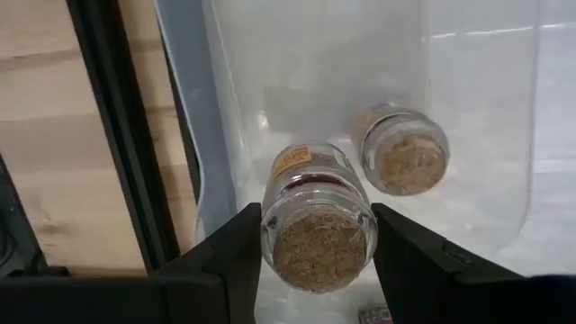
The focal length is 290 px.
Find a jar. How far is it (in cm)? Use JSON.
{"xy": [319, 220], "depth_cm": 8.5}
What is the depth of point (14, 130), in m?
0.23
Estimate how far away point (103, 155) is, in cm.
22.5
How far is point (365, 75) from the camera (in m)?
0.18
